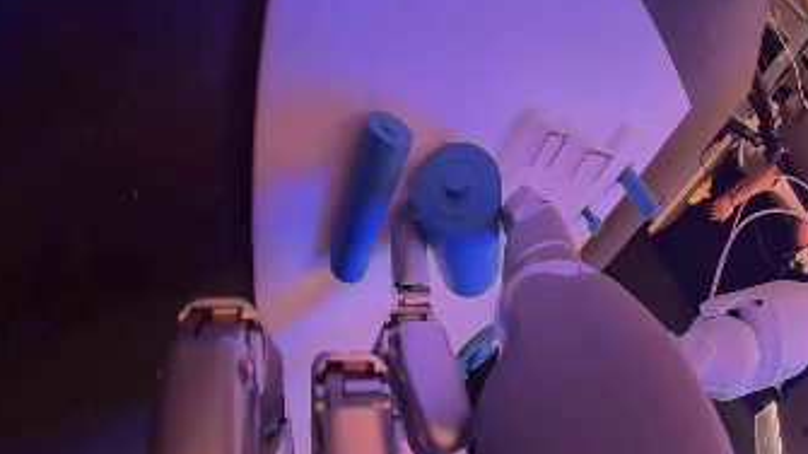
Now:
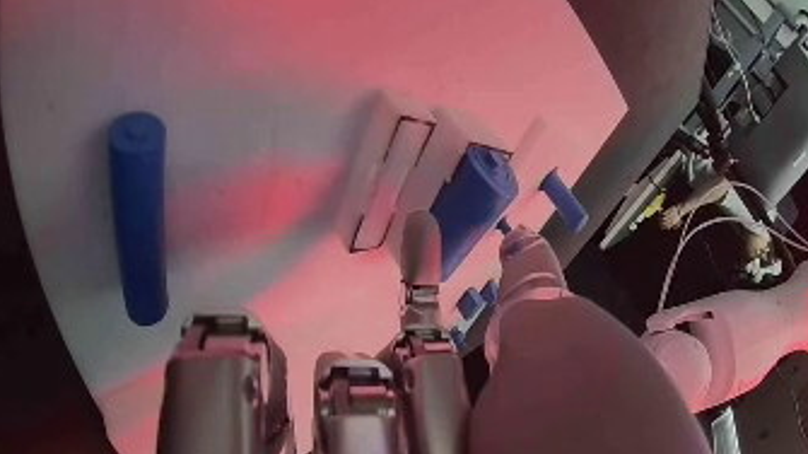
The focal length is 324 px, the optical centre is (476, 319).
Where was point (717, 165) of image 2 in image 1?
[768, 153]
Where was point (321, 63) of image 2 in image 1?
[500, 87]
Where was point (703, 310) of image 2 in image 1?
[753, 297]
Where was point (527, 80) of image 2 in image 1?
[622, 95]
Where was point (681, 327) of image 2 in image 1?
[732, 313]
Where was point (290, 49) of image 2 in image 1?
[484, 76]
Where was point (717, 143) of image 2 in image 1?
[768, 132]
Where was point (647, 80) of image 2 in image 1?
[708, 81]
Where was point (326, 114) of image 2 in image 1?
[494, 125]
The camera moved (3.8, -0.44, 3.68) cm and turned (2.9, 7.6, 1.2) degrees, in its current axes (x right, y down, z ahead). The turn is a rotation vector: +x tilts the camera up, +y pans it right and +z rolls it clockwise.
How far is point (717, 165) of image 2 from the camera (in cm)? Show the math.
Same point in image 1: (768, 153)
Lens distortion: too large to triangulate
Depth by eye ≈ 64.0 cm
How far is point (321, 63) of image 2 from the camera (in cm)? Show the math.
Same point in image 1: (500, 87)
Lens distortion: too large to triangulate
Depth by eye ≈ 7.8 cm
